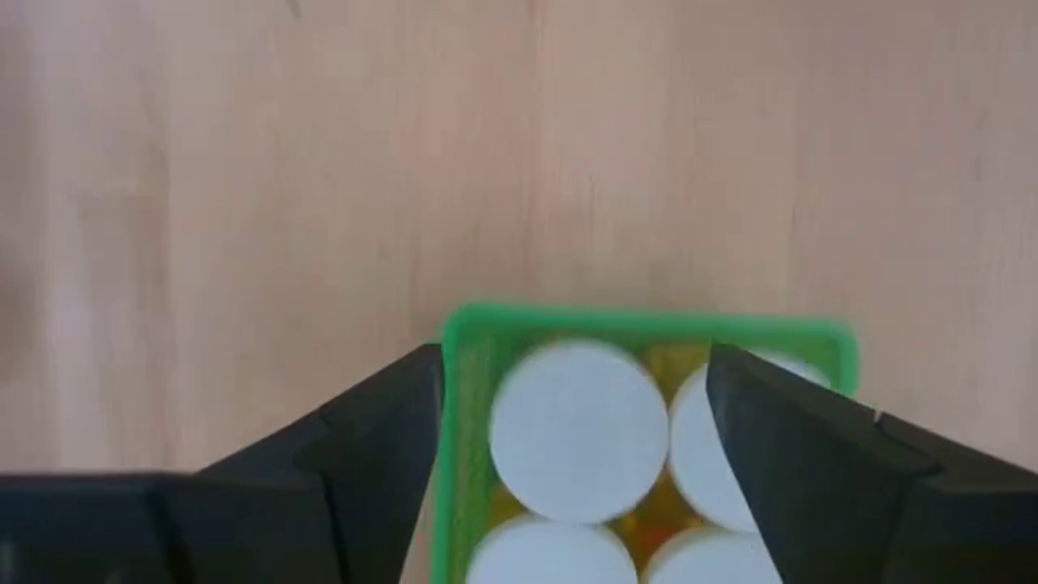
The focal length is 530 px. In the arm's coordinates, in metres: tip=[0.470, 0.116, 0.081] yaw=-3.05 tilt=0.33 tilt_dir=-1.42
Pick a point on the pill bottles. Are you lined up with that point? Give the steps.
Pill bottles: pixel (579, 429)
Spot straight below the gripper: (565, 367)
Offset right in the image ≈ 0.003 m
Offset up in the image ≈ -0.015 m
Image right, in the arm's axes = (cos(yaw), sin(yaw)) = (cos(-3.05), sin(-3.05)) = (-0.996, -0.091)
Image up, in the arm's axes = (-sin(yaw), cos(yaw)) = (0.091, -0.996)
Move = offset right * image right + offset up * image up = 0.003 * (-0.996, -0.091) + (-0.015) * (0.091, -0.996) = (-0.004, 0.015) m
Target = tip + move = (0.470, 0.116) + (-0.004, 0.015) = (0.466, 0.131) m
Length of the move = sqrt((-0.004)^2 + 0.015^2) = 0.016 m
Lined up (within 0.02 m)? 0.016 < 0.02, so yes
